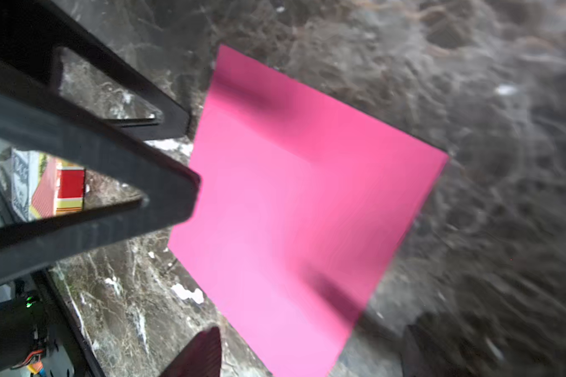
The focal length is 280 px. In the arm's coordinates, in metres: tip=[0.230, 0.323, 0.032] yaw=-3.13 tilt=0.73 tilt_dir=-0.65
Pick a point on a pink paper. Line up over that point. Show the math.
Pink paper: at (318, 180)
Going straight down, the gripper lands at: (341, 313)
Error right in the image: about -0.010 m
Error up in the image: about 0.050 m
Image right, in the arm's axes = (cos(yaw), sin(yaw)) = (cos(-3.13), sin(-3.13)) = (-1.000, -0.012)
Image up, in the arm's axes = (-sin(yaw), cos(yaw)) = (0.012, -1.000)
Move = error right * image right + error up * image up = -0.010 * (-1.000, -0.012) + 0.050 * (0.012, -1.000) = (0.011, -0.050) m
Goal = tip + move = (0.230, 0.323) + (0.011, -0.050) = (0.241, 0.273) m
Distance to move = sqrt(0.011^2 + (-0.050)^2) = 0.051 m
Lined up already (within 0.02 m)? 0.051 >= 0.02, so no
